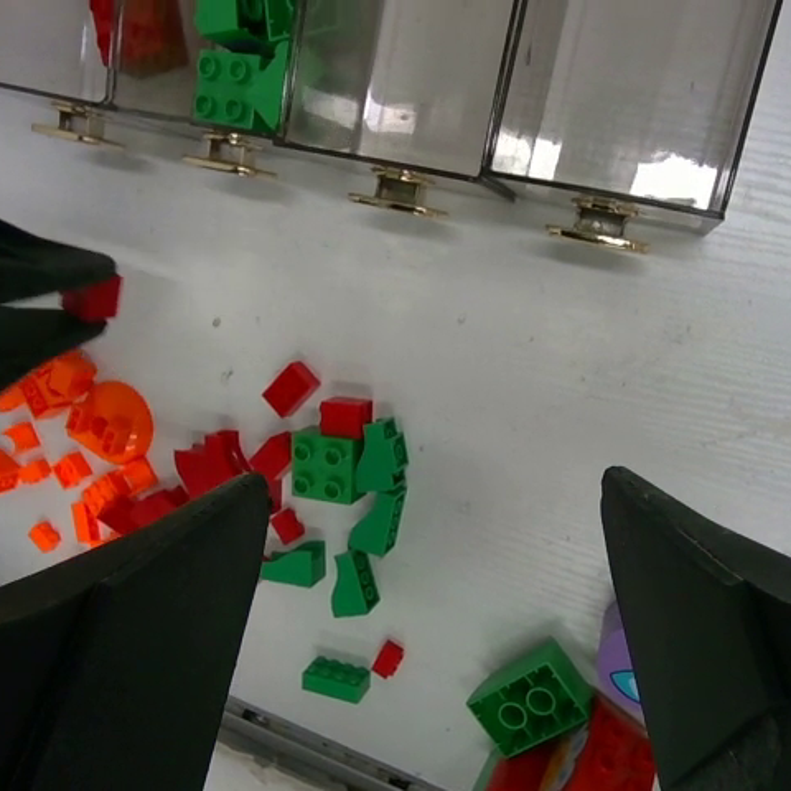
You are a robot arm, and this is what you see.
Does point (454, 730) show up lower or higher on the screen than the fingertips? lower
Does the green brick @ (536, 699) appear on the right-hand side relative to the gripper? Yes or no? yes
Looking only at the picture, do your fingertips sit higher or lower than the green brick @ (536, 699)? higher
